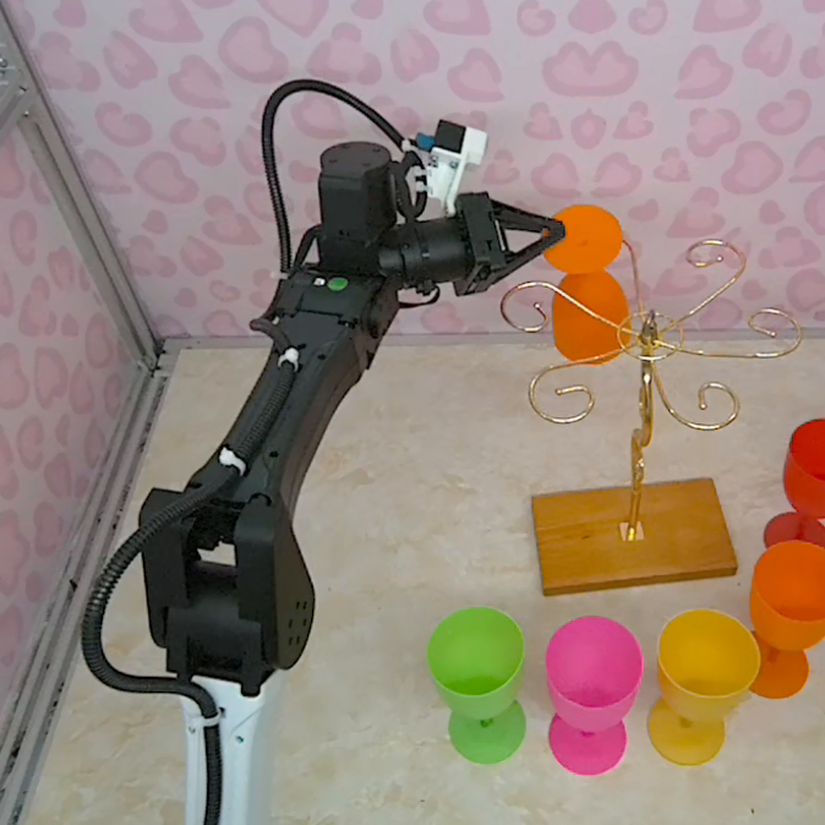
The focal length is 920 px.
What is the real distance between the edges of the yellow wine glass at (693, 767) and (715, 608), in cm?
19.6
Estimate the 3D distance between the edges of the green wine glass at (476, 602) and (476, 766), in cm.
19.9
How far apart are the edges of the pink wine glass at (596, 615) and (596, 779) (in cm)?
19.8
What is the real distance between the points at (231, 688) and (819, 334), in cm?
91.9
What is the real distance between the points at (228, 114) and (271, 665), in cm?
66.4
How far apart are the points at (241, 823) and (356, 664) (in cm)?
31.9
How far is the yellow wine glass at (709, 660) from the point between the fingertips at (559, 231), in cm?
40.7
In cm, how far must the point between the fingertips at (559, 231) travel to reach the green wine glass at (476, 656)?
39.4
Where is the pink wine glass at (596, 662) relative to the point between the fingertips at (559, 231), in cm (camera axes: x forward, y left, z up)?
-2.0, -3.2, -39.0
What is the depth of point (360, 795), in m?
0.857
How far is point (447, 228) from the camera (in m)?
0.789
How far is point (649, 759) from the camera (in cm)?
87.4
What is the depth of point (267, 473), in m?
0.596
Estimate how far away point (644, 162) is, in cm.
106.8
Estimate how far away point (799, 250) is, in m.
1.165
